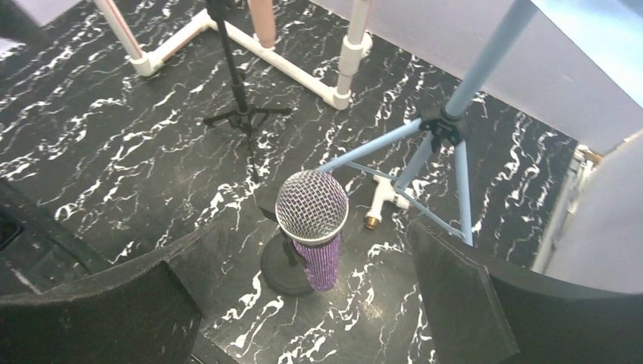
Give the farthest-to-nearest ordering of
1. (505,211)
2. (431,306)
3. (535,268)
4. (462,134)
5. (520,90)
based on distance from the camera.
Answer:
(520,90) → (505,211) → (535,268) → (462,134) → (431,306)

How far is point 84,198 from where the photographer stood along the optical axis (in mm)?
571

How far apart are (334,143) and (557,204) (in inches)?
17.36

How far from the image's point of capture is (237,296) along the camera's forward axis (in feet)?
1.720

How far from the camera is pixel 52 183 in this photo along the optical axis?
57.8 cm

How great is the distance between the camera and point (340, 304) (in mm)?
528

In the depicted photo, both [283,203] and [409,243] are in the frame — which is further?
[409,243]

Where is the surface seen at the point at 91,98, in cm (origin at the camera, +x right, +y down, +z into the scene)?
(-46.2, -17.5, 65.1)

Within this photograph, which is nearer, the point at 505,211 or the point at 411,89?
the point at 505,211

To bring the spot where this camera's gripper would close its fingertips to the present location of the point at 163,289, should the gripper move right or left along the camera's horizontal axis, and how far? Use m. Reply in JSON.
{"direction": "left", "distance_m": 0.042}

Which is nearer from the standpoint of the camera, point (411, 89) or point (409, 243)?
point (409, 243)

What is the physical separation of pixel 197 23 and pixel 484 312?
0.798m

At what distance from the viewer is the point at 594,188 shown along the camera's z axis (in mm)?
623

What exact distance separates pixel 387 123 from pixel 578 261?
0.400 m

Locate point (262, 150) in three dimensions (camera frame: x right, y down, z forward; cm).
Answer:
(-11.3, -6.7, 62.9)

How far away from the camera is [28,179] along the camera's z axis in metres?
0.579

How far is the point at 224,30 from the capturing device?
398 millimetres

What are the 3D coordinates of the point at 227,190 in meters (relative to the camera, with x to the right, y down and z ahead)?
(-0.171, 0.009, 0.592)

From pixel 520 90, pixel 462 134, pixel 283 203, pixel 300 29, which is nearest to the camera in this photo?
pixel 283 203

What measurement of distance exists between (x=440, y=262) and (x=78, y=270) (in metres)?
0.612

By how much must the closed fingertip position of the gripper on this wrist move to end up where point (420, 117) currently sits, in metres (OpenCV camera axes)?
(0.117, -0.098, 0.236)

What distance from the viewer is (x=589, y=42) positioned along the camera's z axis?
0.493ft

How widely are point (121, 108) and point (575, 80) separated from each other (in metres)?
0.866

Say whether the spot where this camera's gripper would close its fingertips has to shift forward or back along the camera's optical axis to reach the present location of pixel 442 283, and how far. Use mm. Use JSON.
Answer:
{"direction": "back", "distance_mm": 38}

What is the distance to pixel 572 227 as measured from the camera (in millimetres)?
605

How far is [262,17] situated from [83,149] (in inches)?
16.51

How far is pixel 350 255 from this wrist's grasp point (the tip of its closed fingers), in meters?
0.426
